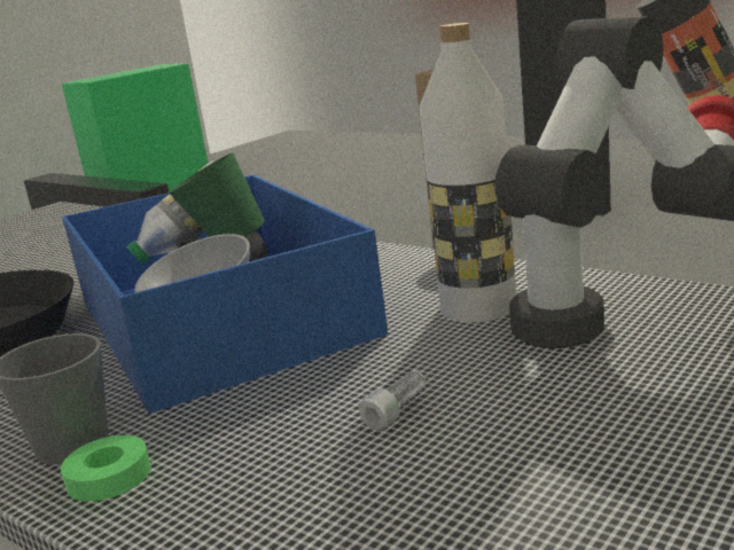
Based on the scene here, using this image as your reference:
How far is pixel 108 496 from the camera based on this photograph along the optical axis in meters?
0.67

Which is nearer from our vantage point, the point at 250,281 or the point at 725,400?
the point at 725,400

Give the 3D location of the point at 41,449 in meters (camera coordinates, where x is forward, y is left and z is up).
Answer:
(0.727, 0.279, -0.150)

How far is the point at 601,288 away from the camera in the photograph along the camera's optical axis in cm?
94.1

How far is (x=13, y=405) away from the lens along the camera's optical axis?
710 mm

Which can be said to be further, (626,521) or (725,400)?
(725,400)

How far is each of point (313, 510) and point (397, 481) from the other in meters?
0.07

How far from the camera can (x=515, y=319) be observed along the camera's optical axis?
83.2cm

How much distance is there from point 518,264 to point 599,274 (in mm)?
110

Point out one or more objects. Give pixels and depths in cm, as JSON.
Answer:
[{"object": "bottle", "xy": [708, 65], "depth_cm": 97.3}, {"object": "cup", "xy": [59, 397], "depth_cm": 70.3}, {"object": "bolt", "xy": [390, 401], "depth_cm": 70.5}]

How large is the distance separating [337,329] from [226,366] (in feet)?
0.40

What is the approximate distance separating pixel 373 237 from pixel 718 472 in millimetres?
410

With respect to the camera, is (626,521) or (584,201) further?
(584,201)

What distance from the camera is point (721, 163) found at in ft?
2.52

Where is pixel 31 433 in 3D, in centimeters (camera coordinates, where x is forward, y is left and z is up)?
(72.0, 28.5, -13.5)

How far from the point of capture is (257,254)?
1.04m

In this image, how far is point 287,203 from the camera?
3.511 ft

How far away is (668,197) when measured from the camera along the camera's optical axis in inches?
31.97
